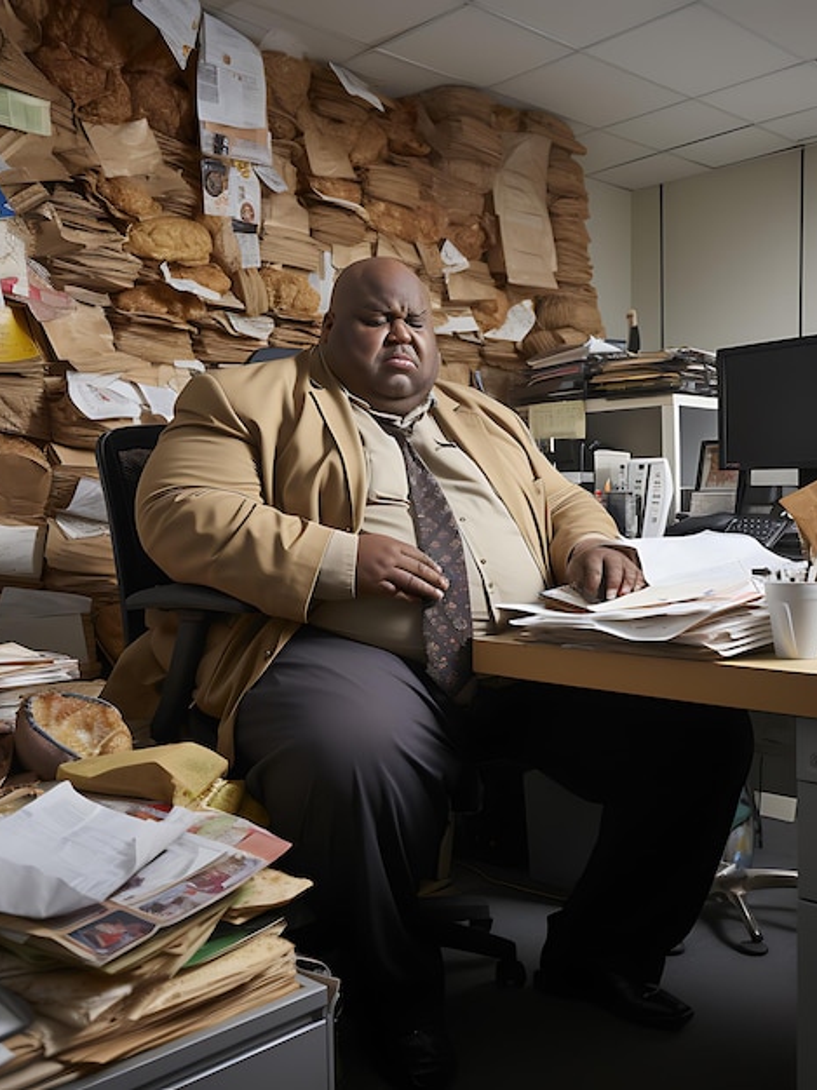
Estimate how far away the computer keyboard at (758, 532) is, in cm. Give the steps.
Endpoints: (733, 517), (784, 536)
True size ≈ 12.4 cm
Size in pixels = √((784 - 733)² + (536 - 517)²) = 54 px
Focal length ≈ 1060 px
Distance = focal length × true size / size in pixels = 1060 × 12.4 / 54 = 243.4 cm
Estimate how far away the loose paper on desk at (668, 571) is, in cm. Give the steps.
Endpoints: (545, 591), (796, 564)
True size ≈ 35.6 cm
Size in pixels = √((796 - 545)² + (591 - 564)²) = 252 px
Distance = focal length × true size / size in pixels = 1060 × 35.6 / 252 = 149.7 cm
